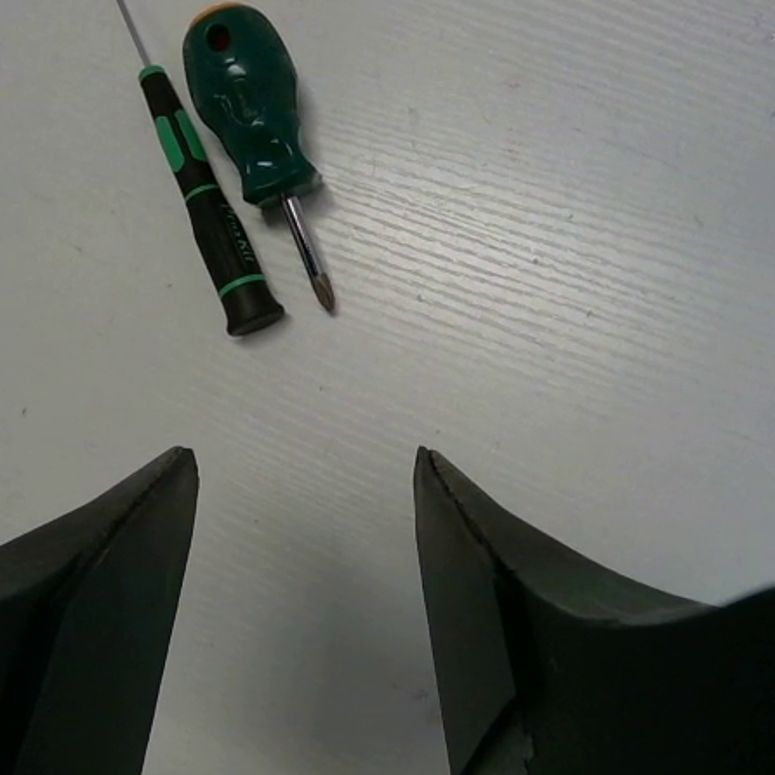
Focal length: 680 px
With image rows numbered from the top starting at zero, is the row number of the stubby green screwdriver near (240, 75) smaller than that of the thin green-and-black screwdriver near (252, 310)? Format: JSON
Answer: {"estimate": "yes"}
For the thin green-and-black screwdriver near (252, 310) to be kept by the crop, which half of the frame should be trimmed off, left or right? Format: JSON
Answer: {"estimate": "right"}
